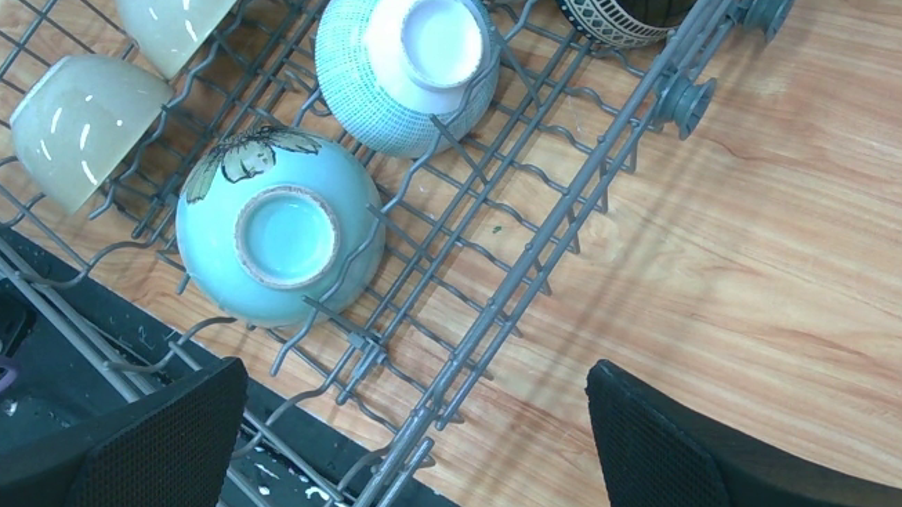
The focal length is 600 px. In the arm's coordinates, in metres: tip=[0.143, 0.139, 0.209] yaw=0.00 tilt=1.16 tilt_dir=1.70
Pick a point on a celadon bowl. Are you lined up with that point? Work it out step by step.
Celadon bowl: at (274, 220)
Where the gripper would land if lowered vertically: (530, 419)
Error right in the picture: about -0.111 m
Error up in the picture: about 0.094 m
Picture right, in the arm's axes = (cos(yaw), sin(yaw)) = (cos(0.00), sin(0.00)) = (1.000, 0.000)
Picture up, in the arm's axes = (-sin(yaw), cos(yaw)) = (0.000, 1.000)
Move = error right * picture right + error up * picture up = -0.111 * (1.000, 0.000) + 0.094 * (0.000, 1.000) = (-0.111, 0.094) m
New position = tip + move = (0.143, 0.139) + (-0.111, 0.094) = (0.032, 0.233) m
Distance to move = sqrt((-0.111)^2 + 0.094^2) = 0.145 m
Lined up (within 0.02 m)? 0.145 >= 0.02, so no
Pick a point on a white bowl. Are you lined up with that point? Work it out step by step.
White bowl: at (87, 111)
Where the gripper would land if lowered vertically: (530, 419)
Error right in the picture: about -0.256 m
Error up in the picture: about 0.187 m
Picture right, in the arm's axes = (cos(yaw), sin(yaw)) = (cos(0.00), sin(0.00)) = (1.000, 0.000)
Picture up, in the arm's axes = (-sin(yaw), cos(yaw)) = (0.000, 1.000)
Move = error right * picture right + error up * picture up = -0.256 * (1.000, 0.000) + 0.187 * (0.000, 1.000) = (-0.256, 0.187) m
New position = tip + move = (0.143, 0.139) + (-0.256, 0.187) = (-0.113, 0.326) m
Distance to move = sqrt((-0.256)^2 + 0.187^2) = 0.317 m
Lined up (within 0.02 m)? 0.317 >= 0.02, so no
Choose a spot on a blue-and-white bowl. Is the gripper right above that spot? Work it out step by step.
Blue-and-white bowl: at (405, 51)
Where the gripper would land if lowered vertically: (530, 419)
Error right in the picture: about -0.043 m
Error up in the picture: about 0.179 m
Picture right, in the arm's axes = (cos(yaw), sin(yaw)) = (cos(0.00), sin(0.00)) = (1.000, 0.000)
Picture up, in the arm's axes = (-sin(yaw), cos(yaw)) = (0.000, 1.000)
Move = error right * picture right + error up * picture up = -0.043 * (1.000, 0.000) + 0.179 * (0.000, 1.000) = (-0.043, 0.179) m
New position = tip + move = (0.143, 0.139) + (-0.043, 0.179) = (0.100, 0.318) m
Distance to move = sqrt((-0.043)^2 + 0.179^2) = 0.184 m
Lined up (within 0.02 m)? 0.184 >= 0.02, so no
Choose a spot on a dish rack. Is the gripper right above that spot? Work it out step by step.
Dish rack: at (250, 76)
Where the gripper would land if lowered vertically: (530, 419)
Error right in the picture: about -0.200 m
Error up in the picture: about 0.256 m
Picture right, in the arm's axes = (cos(yaw), sin(yaw)) = (cos(0.00), sin(0.00)) = (1.000, 0.000)
Picture up, in the arm's axes = (-sin(yaw), cos(yaw)) = (0.000, 1.000)
Move = error right * picture right + error up * picture up = -0.200 * (1.000, 0.000) + 0.256 * (0.000, 1.000) = (-0.200, 0.256) m
New position = tip + move = (0.143, 0.139) + (-0.200, 0.256) = (-0.057, 0.395) m
Distance to move = sqrt((-0.200)^2 + 0.256^2) = 0.325 m
Lined up (within 0.02 m)? 0.325 >= 0.02, so no
